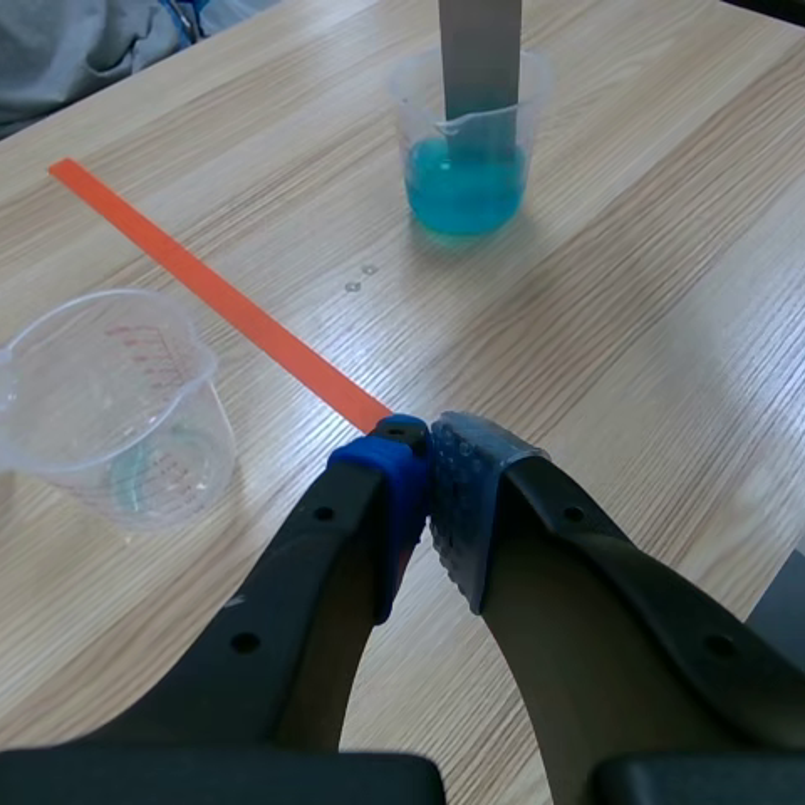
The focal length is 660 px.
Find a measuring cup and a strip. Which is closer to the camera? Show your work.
Measuring cup: at (98, 403), depth: about 33.3 cm
Strip: at (280, 344), depth: about 38.8 cm
Depths: 33.3 < 38.8
Answer: measuring cup
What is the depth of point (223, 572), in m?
0.312
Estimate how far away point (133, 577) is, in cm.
31.3
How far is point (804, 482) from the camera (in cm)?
32.4
